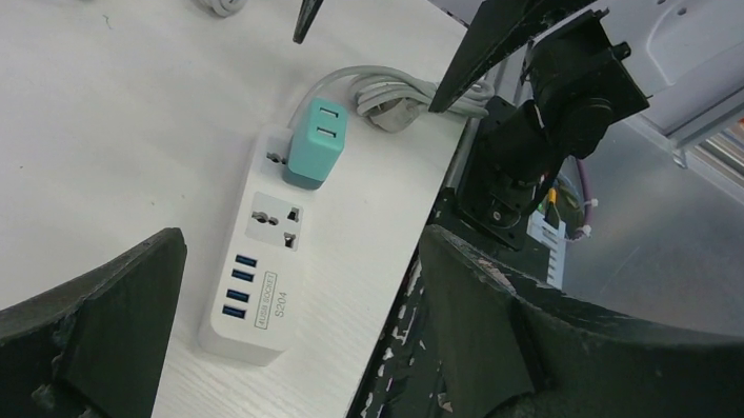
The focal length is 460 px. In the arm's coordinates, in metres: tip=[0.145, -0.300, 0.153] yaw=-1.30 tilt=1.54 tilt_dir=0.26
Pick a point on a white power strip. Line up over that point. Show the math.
White power strip: at (249, 322)
Going straight down, the gripper lands at: (224, 346)
Offset right in the picture ≈ 0.012 m
Offset up in the picture ≈ 0.012 m
Picture right, in the arm's axes = (cos(yaw), sin(yaw)) = (cos(-1.30), sin(-1.30)) = (0.267, -0.964)
Picture up, in the arm's axes = (-sin(yaw), cos(yaw)) = (0.964, 0.267)
Move = offset right × picture right + offset up × picture up = 0.012 × (0.267, -0.964) + 0.012 × (0.964, 0.267) = (0.015, -0.008) m
Goal = tip + move = (0.145, -0.300) + (0.015, -0.008) = (0.160, -0.308) m
Distance to move = √(0.015² + (-0.008)²) = 0.017 m
Lined up before the move (within 0.02 m)? 0.017 < 0.02, so yes
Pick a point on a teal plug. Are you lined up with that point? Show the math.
Teal plug: at (321, 130)
Going straight down, the gripper lands at: (224, 346)
Offset right in the picture ≈ 0.036 m
Offset up in the picture ≈ 0.118 m
Picture right, in the arm's axes = (cos(yaw), sin(yaw)) = (cos(-1.30), sin(-1.30)) = (0.267, -0.964)
Picture up, in the arm's axes = (-sin(yaw), cos(yaw)) = (0.964, 0.267)
Move = offset right × picture right + offset up × picture up = 0.036 × (0.267, -0.964) + 0.118 × (0.964, 0.267) = (0.123, -0.003) m
Goal = tip + move = (0.145, -0.300) + (0.123, -0.003) = (0.268, -0.303) m
Distance to move = √(0.123² + (-0.003)²) = 0.123 m
Lined up (within 0.02 m)? 0.123 ≥ 0.02, so no
